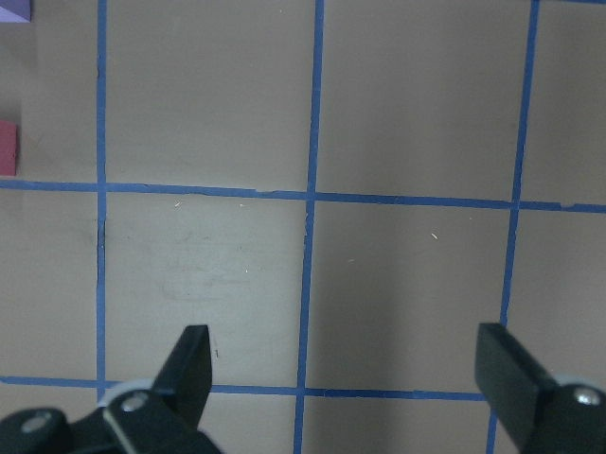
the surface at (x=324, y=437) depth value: 52.5 cm
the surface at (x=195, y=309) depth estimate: 51.3 cm
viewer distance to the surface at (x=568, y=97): 51.1 cm
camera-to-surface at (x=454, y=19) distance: 50.0 cm
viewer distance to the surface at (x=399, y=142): 50.7 cm
